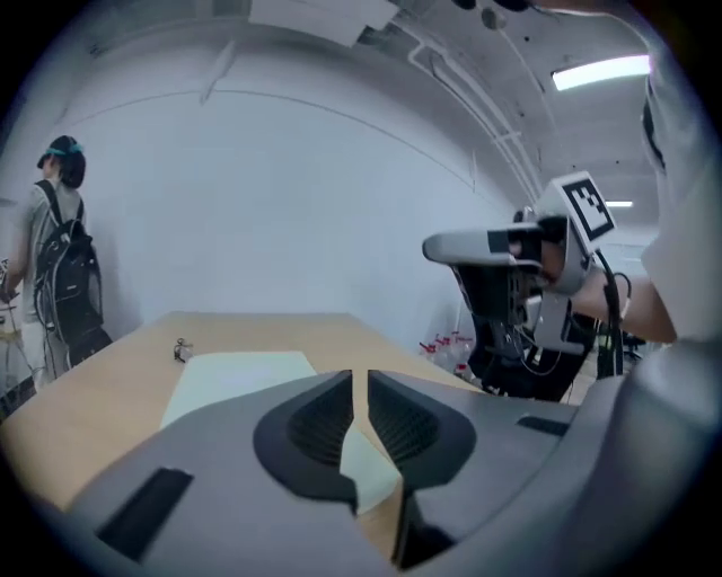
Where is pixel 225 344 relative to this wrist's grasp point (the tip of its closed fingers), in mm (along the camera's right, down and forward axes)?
(-453, 132, 345)

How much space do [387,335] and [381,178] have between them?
1215 millimetres

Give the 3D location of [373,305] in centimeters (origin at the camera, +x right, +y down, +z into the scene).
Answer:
(9.3, 13.2, 122.6)

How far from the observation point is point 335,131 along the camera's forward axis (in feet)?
3.066

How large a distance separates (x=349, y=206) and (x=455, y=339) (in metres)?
1.425

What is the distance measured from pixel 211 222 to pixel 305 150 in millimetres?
706

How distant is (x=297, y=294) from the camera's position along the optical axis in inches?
38.33

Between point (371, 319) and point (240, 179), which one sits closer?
point (240, 179)

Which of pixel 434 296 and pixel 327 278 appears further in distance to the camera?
pixel 434 296

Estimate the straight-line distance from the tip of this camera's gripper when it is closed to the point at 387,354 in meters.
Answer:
0.502

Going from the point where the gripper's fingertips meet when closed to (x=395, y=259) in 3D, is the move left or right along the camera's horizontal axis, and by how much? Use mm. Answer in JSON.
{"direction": "right", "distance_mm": 254}

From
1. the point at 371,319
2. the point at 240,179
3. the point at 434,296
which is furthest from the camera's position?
the point at 434,296

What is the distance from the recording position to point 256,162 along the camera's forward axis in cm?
76.1

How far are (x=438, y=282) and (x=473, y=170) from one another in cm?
166.7

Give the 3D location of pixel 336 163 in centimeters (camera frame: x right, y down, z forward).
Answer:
(-16.2, -82.6, 97.9)

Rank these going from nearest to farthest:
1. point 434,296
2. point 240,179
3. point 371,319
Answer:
point 240,179
point 371,319
point 434,296

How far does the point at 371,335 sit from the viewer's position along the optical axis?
0.743 meters

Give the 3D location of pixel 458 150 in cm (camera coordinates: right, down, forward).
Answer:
(118.7, -168.2, 157.1)

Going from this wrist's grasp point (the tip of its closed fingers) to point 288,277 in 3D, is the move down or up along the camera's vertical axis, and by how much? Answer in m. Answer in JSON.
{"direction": "up", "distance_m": 0.112}

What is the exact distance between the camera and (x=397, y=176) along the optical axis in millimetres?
1205

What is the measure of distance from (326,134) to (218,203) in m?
0.821

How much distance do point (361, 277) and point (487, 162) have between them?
287.5cm

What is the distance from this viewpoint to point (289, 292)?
3.123 ft

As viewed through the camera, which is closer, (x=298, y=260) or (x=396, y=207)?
(x=298, y=260)

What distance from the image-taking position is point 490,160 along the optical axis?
78.51 inches

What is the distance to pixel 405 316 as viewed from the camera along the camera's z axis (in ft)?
4.544

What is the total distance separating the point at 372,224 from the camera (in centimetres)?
115.5
